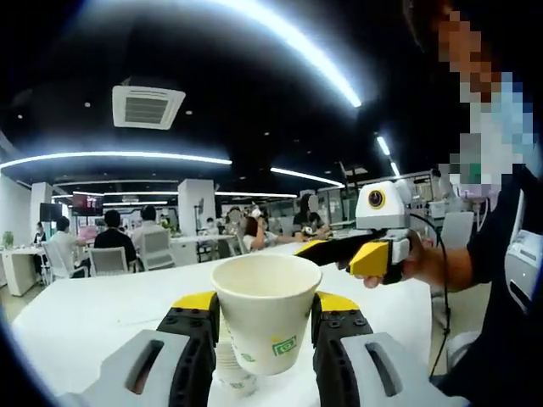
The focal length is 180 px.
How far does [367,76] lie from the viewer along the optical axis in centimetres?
156.3

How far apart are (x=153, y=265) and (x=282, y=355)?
2521 millimetres

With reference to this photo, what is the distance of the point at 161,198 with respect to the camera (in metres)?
5.541

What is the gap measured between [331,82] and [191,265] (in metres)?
2.553

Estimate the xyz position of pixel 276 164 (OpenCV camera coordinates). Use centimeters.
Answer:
(19.8, -134.0, 490.7)

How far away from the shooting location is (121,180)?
4.414 metres

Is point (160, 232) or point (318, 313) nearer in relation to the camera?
point (318, 313)

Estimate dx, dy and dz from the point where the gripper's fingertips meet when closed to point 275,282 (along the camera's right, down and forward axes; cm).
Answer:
(0.7, 0.4, 1.0)

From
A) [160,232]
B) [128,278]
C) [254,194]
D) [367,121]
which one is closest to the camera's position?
[128,278]

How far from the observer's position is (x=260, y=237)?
1781 millimetres

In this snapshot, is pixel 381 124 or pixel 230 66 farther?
pixel 381 124

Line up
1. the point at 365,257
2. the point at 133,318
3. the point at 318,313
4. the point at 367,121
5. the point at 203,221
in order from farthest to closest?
the point at 203,221 > the point at 367,121 > the point at 133,318 > the point at 365,257 > the point at 318,313

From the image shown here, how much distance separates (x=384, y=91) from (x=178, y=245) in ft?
12.918

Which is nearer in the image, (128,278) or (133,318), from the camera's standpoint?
(133,318)

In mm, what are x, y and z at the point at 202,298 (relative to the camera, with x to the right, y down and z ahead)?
(-39, 50, 91)

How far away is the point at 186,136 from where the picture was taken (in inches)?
112.94

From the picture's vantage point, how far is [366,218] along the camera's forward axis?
0.220 meters

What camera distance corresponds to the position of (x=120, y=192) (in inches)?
183.59

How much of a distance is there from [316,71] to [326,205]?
181.45 inches

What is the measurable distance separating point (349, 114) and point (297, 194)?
3.428 metres

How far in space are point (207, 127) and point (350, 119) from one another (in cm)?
255.4

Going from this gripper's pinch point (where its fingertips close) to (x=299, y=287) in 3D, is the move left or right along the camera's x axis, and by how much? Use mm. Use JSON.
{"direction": "right", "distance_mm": 25}

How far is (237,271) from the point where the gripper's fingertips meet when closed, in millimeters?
22

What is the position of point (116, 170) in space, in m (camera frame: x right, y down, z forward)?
(-4.404, -1.244, 3.708)

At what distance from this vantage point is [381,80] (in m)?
1.574

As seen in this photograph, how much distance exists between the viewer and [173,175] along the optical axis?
5102 mm

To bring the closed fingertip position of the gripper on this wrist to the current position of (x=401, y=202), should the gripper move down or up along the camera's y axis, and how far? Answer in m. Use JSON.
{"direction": "up", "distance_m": 0.064}
